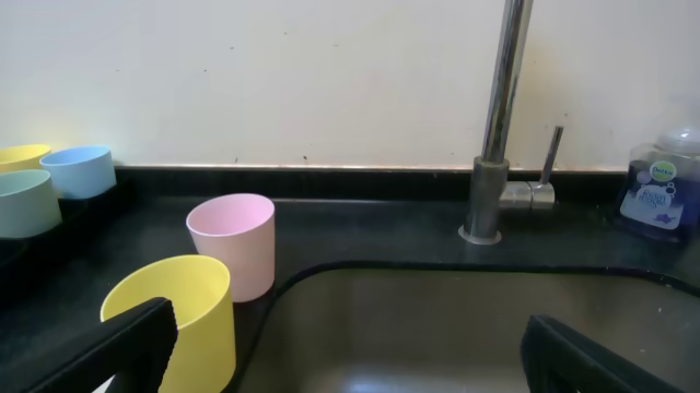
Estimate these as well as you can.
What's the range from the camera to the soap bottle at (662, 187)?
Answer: about 386 mm
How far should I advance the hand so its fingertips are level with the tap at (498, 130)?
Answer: about 288 mm
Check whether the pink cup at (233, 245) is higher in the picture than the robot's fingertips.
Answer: yes
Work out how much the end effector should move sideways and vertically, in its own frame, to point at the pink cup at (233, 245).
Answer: 98 mm to the left, 97 mm down
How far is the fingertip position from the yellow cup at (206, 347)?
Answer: about 157 mm
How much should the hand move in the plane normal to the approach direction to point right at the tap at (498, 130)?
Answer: 147 mm to the right, 34 mm down
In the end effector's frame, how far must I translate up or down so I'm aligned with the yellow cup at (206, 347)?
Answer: 105 mm down
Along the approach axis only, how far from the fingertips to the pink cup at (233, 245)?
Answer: about 172 mm
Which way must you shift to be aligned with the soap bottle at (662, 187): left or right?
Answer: right
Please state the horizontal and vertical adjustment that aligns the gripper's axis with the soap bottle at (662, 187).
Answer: 336 mm to the right, 95 mm down
